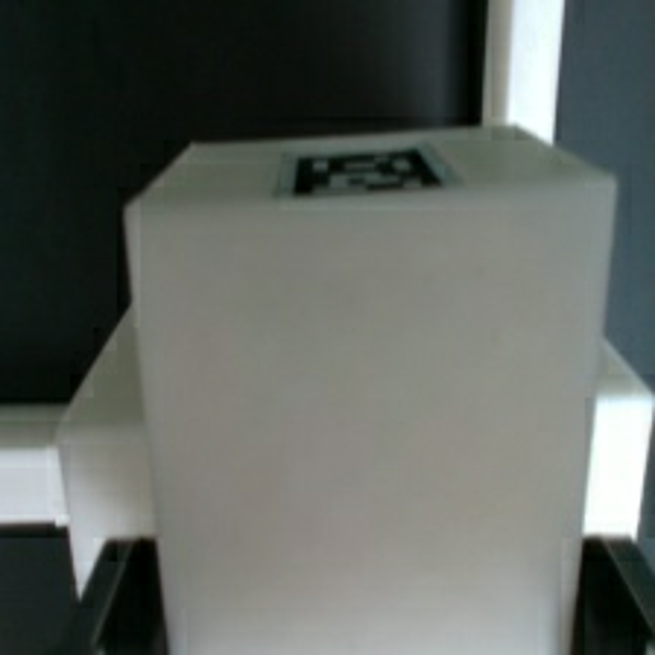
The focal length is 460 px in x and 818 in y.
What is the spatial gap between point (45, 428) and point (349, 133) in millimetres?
164

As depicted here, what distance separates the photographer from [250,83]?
213 mm

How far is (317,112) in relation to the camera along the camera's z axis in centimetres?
21.6

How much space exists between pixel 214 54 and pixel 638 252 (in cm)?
21.3

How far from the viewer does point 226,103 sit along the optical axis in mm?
214

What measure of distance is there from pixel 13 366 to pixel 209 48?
13.4cm

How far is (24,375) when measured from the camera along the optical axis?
231 mm

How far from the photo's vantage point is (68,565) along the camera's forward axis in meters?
0.25

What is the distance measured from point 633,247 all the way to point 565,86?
0.06 metres

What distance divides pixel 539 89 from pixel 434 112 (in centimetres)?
4.7

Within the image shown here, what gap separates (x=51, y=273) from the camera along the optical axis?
224 millimetres

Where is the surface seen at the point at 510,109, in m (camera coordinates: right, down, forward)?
(0.074, -0.049, 0.191)

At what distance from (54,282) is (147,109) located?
0.07m

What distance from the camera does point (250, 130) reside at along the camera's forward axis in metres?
0.22

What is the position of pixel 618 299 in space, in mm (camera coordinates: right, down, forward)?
(145, -6, 235)

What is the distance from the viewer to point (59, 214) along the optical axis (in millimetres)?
220

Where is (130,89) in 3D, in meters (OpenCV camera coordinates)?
(-0.092, -0.060, 0.212)

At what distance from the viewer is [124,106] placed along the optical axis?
0.21 metres
